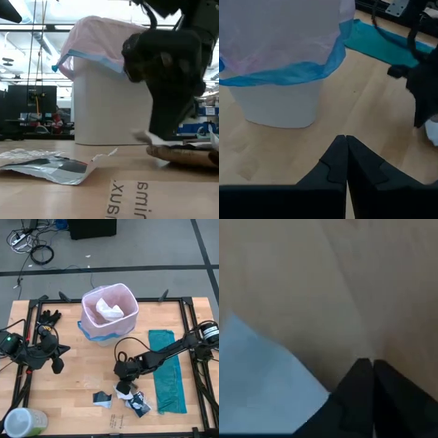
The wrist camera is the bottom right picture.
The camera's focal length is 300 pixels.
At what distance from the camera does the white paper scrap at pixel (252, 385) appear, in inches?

about 5.4 in

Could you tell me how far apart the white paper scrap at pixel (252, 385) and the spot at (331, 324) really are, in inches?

about 1.8 in

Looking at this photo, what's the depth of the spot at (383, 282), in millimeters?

about 129 mm

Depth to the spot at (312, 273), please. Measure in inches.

about 5.6 in

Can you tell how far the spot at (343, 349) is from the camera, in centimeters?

about 13.5 cm

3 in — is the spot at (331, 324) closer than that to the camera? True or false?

false

